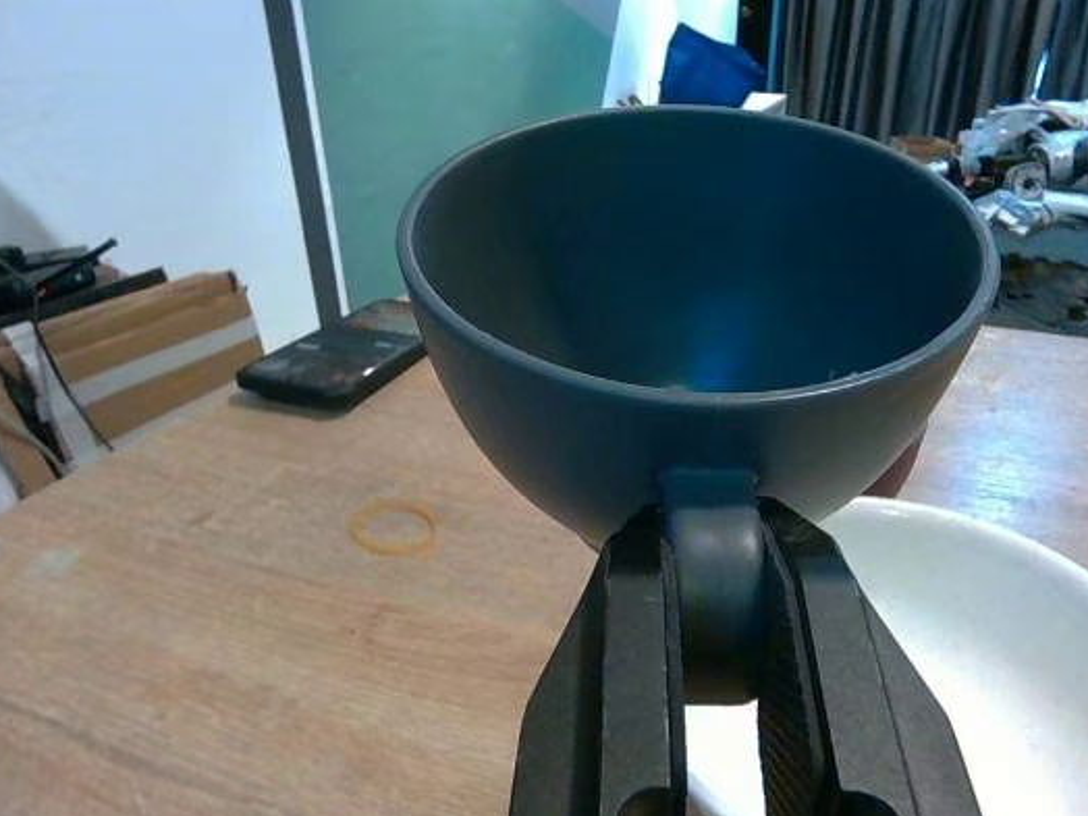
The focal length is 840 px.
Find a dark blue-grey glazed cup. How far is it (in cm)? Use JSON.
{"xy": [655, 289], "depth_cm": 18.0}
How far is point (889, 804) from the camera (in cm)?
6.4
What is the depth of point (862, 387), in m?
0.101
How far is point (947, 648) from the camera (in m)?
0.265
